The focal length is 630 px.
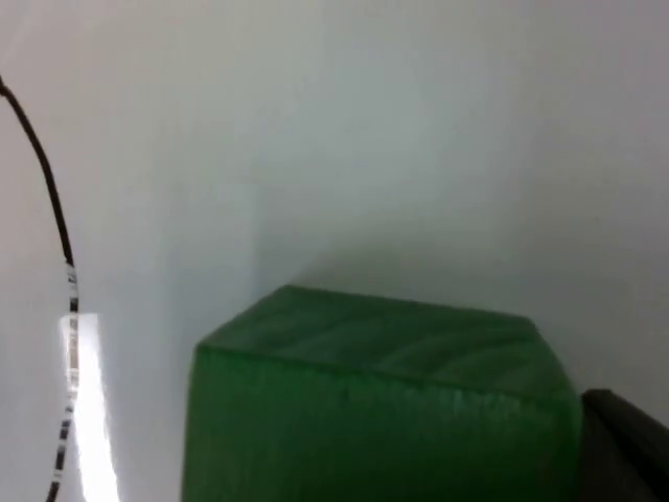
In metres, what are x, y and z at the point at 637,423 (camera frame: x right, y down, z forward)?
(0.049, 0.025, 0.104)

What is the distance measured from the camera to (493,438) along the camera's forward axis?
85 mm

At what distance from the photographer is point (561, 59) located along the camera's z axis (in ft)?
0.394

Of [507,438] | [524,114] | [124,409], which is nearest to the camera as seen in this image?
[507,438]

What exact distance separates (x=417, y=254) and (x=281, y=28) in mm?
53

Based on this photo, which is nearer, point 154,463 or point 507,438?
point 507,438

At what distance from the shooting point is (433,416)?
0.086m

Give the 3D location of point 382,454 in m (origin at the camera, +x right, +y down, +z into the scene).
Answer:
(0.007, 0.025, 0.088)

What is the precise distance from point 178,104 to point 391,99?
0.045 m

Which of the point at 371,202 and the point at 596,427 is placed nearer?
the point at 596,427

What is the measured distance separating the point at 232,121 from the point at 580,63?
2.70 inches

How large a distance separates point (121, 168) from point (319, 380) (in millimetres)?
76

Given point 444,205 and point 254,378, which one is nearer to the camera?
point 254,378

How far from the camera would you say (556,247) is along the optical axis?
0.405ft

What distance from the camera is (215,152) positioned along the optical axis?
134 mm

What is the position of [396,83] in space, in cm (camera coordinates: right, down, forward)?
(1.3, -3.7, 12.6)

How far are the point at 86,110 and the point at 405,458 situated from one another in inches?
3.99

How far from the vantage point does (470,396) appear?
0.085 m

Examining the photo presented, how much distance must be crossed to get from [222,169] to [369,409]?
6.8 cm

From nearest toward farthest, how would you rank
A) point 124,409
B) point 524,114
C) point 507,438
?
point 507,438, point 524,114, point 124,409

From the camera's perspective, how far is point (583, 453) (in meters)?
0.094

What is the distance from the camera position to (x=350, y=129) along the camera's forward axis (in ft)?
0.422

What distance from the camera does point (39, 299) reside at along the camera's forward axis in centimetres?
14.6
